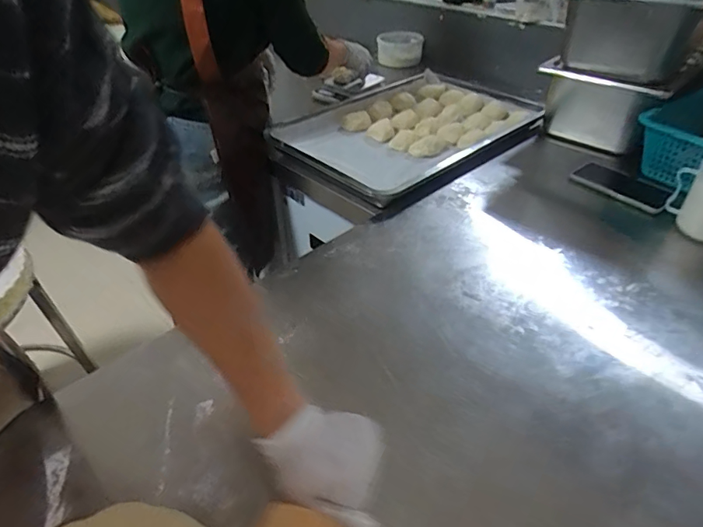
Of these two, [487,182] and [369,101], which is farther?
[369,101]

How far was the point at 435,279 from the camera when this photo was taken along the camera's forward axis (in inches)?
26.60

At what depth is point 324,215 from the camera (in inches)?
40.16

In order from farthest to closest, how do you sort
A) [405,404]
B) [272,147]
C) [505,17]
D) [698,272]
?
[505,17] → [272,147] → [698,272] → [405,404]

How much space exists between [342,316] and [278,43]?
66.1 cm

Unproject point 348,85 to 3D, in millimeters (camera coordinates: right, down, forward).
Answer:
(-10, -509, 1318)

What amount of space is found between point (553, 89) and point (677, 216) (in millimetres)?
419

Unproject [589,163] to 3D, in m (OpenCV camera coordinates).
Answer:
(0.469, -0.197, 0.912)

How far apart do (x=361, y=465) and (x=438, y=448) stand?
0.449 ft

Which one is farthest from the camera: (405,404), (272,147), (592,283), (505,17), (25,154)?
(505,17)

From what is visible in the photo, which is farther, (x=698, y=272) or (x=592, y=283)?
(x=698, y=272)

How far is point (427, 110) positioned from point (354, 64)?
278 millimetres

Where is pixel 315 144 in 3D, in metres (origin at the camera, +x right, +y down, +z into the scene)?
(-0.086, -0.282, 1.096)

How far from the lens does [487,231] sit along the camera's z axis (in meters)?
1.15

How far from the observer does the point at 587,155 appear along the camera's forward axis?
0.94 m

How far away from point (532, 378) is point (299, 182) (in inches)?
25.95

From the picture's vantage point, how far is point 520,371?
0.55 m

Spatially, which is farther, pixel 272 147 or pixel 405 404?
pixel 272 147

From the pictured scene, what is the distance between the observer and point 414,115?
1143mm

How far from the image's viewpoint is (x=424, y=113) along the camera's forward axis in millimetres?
1148

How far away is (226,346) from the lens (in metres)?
0.42

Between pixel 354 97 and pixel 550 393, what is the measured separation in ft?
3.22

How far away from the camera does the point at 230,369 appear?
41.8cm
